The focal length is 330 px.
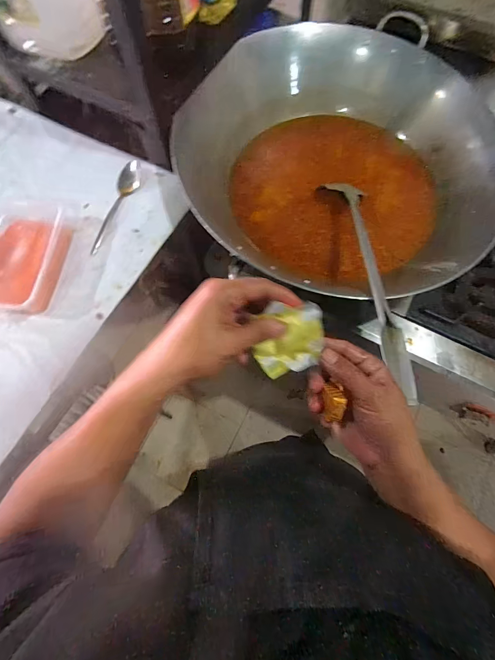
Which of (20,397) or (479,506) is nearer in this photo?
(20,397)

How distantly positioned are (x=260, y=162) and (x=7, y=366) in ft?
1.861

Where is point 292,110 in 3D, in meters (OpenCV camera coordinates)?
(0.083, -0.403, 0.600)

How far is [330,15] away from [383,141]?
1.315 ft

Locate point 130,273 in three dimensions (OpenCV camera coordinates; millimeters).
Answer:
(-183, -90, 520)

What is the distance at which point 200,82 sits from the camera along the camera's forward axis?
0.558 meters

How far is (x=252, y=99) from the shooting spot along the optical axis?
1.924 ft

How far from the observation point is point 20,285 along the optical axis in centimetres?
47.4

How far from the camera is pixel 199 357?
0.259 meters

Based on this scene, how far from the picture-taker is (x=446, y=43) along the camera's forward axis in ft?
2.424

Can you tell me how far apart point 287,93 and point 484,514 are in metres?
1.624

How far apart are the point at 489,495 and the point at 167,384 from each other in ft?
5.275

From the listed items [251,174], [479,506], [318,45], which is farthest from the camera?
[479,506]

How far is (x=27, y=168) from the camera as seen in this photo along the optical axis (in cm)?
57.8

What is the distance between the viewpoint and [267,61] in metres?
0.553

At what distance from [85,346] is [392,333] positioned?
0.422 m

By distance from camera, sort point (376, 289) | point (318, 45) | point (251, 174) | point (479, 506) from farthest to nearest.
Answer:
point (479, 506) > point (251, 174) > point (318, 45) > point (376, 289)

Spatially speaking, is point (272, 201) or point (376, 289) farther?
point (272, 201)

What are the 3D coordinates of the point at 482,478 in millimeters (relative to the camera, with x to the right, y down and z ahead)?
(939, 589, 1317)

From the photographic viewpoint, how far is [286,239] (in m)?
0.633

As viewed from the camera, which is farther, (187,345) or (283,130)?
(283,130)

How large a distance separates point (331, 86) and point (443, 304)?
17.48 inches

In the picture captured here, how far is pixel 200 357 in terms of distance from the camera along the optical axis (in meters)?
0.259
